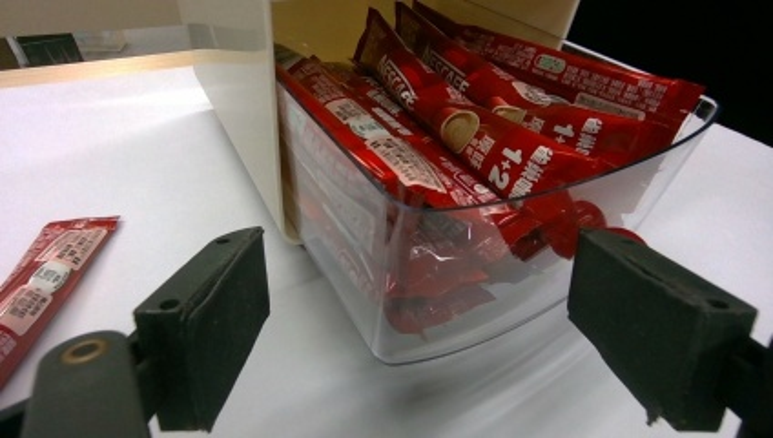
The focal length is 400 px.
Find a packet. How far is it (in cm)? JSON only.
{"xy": [39, 287], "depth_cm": 13.4}
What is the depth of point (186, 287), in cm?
7.0
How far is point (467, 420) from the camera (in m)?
0.128
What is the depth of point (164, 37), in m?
2.071
